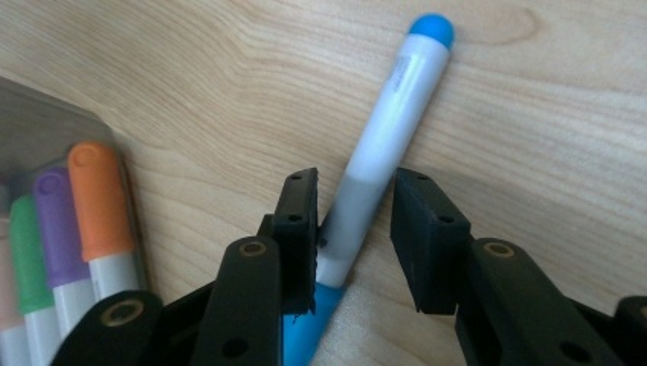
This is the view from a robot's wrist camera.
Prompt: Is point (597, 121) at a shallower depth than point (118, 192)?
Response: yes

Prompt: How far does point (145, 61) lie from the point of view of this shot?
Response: 146mm

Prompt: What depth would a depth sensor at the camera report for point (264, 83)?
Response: 129mm

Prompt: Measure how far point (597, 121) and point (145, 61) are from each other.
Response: 170mm

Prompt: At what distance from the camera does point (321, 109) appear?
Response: 122mm

